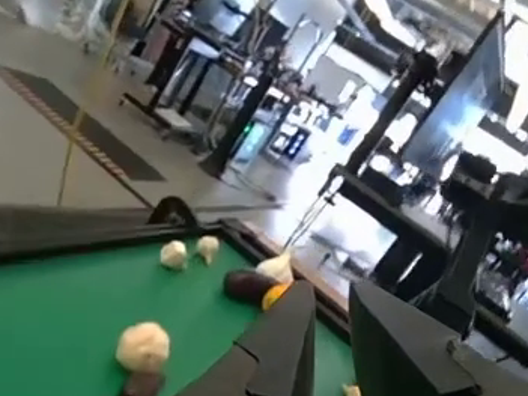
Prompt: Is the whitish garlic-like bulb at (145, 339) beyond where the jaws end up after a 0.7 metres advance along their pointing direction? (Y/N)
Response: N

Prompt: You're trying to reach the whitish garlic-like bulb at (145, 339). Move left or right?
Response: left

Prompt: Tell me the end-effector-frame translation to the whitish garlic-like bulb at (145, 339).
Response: 0.133 metres left, 0.186 metres down, 0.272 metres forward

